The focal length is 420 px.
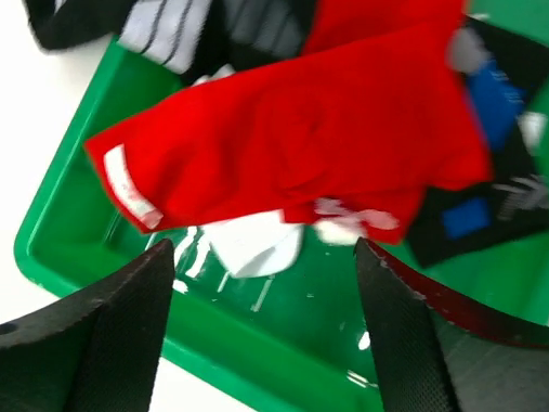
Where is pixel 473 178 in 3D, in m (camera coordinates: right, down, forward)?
(0.096, -0.013, 0.203)

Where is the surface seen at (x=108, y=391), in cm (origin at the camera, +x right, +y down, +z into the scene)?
(-3.5, 3.9, 8.9)

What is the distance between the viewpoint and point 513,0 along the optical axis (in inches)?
9.81

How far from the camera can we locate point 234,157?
22.5 cm

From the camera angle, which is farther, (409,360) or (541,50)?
(541,50)

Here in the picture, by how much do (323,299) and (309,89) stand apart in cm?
12.2

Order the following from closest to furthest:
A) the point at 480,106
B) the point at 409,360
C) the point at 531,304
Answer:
the point at 409,360, the point at 531,304, the point at 480,106

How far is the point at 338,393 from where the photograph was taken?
22.3cm

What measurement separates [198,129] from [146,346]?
0.12 m

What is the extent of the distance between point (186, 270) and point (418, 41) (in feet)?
0.60

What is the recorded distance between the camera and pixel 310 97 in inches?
8.27

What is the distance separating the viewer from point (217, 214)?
0.24 meters

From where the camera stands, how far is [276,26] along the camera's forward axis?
251 millimetres

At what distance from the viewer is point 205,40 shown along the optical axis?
0.23m

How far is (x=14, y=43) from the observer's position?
0.981ft

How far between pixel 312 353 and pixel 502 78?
0.596 feet

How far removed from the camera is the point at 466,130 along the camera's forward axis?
0.19 m

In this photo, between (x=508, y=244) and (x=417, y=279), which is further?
(x=508, y=244)

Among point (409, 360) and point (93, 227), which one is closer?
point (409, 360)

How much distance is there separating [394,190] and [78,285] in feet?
0.56

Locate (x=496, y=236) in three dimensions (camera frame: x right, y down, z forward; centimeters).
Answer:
(10.4, 1.4, 20.0)

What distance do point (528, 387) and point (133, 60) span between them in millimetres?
224

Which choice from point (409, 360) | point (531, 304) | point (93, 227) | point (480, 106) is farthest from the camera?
point (93, 227)
